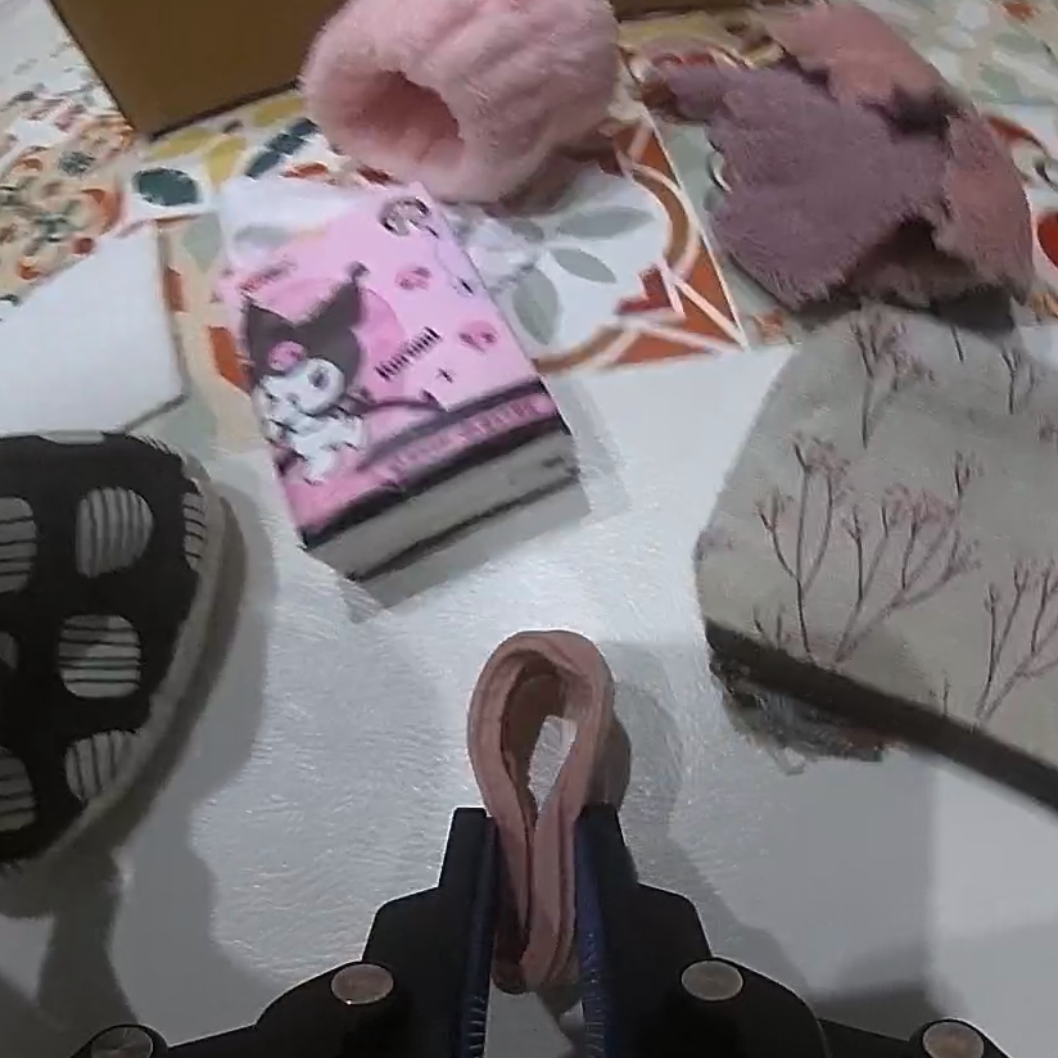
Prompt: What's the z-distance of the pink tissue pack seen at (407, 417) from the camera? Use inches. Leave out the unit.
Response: 5.4

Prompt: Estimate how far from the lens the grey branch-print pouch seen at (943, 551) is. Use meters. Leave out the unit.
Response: 0.132

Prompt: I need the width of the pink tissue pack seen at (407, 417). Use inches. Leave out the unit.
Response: 1.9

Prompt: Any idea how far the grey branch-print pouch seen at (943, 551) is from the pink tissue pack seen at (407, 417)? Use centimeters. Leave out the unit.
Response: 10.1

